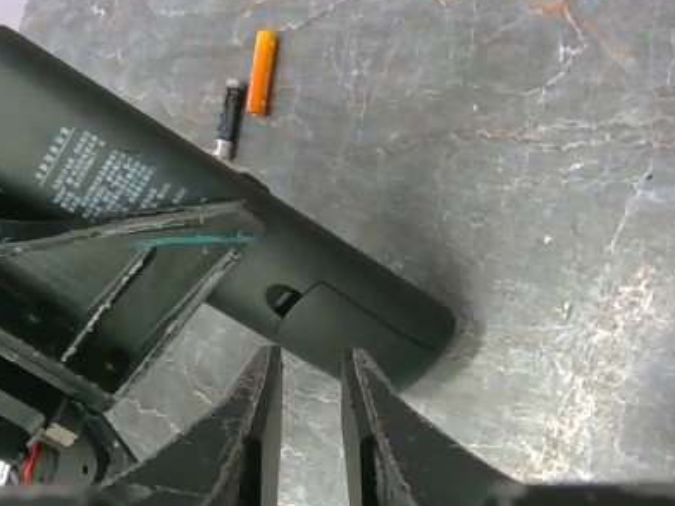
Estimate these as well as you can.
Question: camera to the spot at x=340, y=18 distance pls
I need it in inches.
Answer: approx. 12.8 inches

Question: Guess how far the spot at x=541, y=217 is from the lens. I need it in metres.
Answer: approx. 0.246 metres

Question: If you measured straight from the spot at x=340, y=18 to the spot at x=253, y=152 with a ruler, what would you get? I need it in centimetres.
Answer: approx. 8.0 centimetres

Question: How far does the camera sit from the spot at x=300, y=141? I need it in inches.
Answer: approx. 13.1 inches

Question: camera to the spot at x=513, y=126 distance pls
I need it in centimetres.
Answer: approx. 25.8 centimetres

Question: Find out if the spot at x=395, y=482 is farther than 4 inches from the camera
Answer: no

